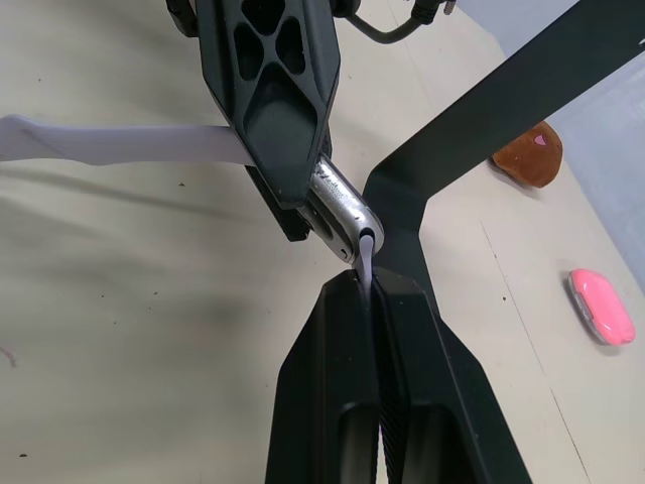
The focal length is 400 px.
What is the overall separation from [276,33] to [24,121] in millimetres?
73

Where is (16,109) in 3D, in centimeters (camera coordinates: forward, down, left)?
(14.2, -4.6, 11.0)

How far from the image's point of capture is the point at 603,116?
762 mm

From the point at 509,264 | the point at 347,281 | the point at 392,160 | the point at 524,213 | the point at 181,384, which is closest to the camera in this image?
the point at 347,281

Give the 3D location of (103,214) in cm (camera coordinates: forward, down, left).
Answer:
(14.2, -0.9, 7.8)

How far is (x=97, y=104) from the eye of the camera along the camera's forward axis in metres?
0.163

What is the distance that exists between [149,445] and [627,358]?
0.438 m

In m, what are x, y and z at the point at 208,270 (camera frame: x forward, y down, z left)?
(0.156, 0.013, 0.044)

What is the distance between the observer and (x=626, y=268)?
0.545 metres

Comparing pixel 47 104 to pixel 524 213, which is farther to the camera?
pixel 524 213

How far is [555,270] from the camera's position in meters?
0.384

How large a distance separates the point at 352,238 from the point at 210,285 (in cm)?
8.3

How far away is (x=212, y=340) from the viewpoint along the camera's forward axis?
0.143m

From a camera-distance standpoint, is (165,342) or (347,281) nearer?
(347,281)

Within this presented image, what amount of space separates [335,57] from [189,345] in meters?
0.105

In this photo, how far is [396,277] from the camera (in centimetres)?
8.1

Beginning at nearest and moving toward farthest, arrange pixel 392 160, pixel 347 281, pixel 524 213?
1. pixel 347 281
2. pixel 392 160
3. pixel 524 213

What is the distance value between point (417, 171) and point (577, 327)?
9.21 inches

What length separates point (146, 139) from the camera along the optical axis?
0.099 m

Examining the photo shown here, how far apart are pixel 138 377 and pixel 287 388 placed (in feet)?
0.258

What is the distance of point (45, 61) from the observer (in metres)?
0.159

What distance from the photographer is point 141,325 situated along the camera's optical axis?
13.1 centimetres

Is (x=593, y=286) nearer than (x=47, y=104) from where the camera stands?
No
